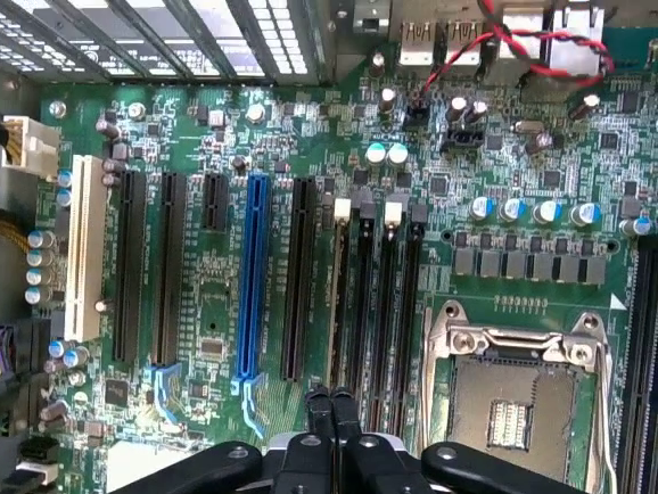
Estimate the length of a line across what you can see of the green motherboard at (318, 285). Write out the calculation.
Actual size ≈ 23.7 cm
Endpoints: (102, 291), (633, 278)
Size in the image = √((633 - 102)² + (291 - 278)²) = 531 px
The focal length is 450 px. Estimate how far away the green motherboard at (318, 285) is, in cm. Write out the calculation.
Distance from the camera = focal length · actual size / size in the image = 450 · 23.7 / 531 = 20.1 cm
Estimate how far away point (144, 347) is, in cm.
21.7
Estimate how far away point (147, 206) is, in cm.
21.4
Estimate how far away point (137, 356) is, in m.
0.218
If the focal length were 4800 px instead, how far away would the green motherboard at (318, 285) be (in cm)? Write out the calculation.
Distance from the camera = focal length · actual size / size in the image = 4800 · 23.7 / 531 = 214.2 cm
